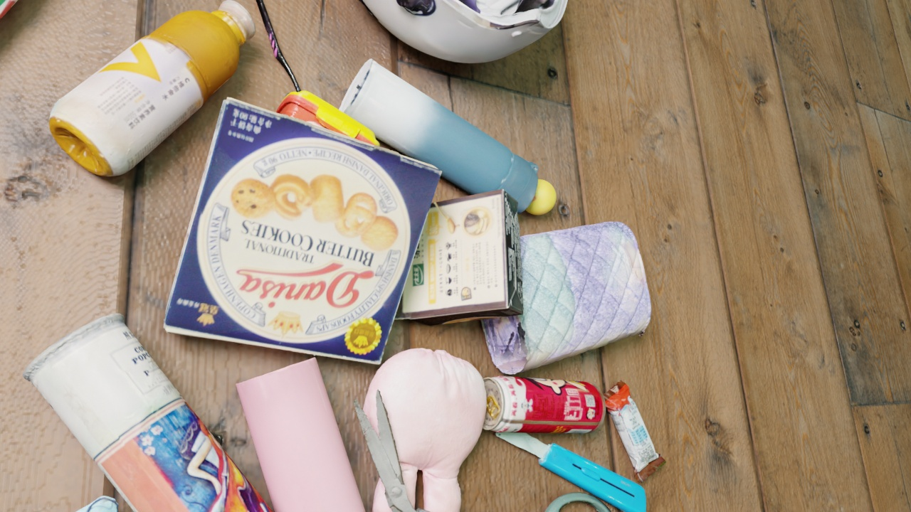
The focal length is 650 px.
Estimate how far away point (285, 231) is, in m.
0.51
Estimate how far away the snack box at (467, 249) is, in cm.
62.1
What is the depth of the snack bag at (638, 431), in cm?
72.8
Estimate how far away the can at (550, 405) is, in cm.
65.2
